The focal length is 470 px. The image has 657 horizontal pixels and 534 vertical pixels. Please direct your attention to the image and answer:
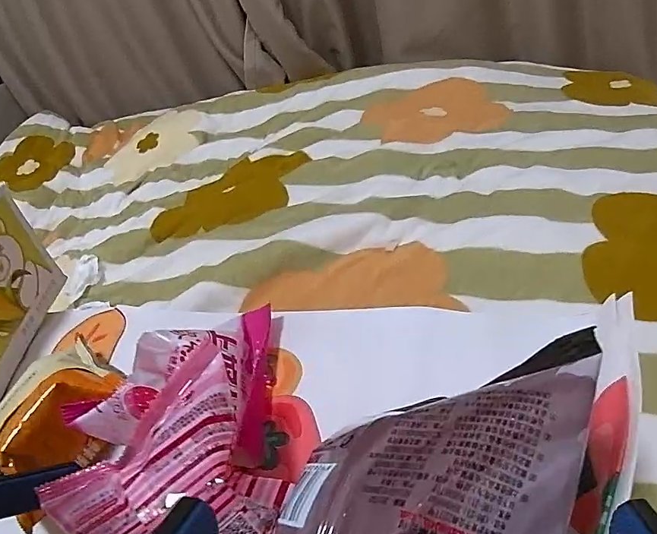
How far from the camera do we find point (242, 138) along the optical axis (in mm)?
1004

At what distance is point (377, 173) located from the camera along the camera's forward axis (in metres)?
0.741

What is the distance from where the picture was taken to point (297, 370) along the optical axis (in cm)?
25.2

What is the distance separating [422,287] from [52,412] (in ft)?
1.353

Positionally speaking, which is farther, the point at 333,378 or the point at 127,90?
the point at 127,90

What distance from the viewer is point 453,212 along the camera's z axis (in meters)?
0.620

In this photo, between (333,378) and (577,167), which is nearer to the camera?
(333,378)

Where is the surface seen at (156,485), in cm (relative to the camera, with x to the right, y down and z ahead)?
(-6.8, 7.8, 15.5)

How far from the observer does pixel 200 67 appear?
1393 millimetres

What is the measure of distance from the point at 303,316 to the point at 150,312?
0.438 ft

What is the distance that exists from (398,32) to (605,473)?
1251 mm

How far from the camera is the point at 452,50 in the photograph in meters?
1.159

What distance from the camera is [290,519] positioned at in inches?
5.13

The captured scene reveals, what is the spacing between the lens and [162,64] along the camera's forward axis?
1413mm

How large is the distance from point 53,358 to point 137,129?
1169 millimetres

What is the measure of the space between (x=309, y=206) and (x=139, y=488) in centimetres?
58.7

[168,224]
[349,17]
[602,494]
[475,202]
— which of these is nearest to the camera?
[602,494]

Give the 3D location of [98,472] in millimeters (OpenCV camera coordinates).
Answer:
(-105, 82, 173)

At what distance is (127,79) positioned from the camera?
1.456 m

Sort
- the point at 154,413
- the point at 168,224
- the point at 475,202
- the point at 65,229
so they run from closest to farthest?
1. the point at 154,413
2. the point at 475,202
3. the point at 168,224
4. the point at 65,229

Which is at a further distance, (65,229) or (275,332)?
(65,229)

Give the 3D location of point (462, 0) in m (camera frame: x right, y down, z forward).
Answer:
(0.308, -0.733, 1.067)

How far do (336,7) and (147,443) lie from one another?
1243mm
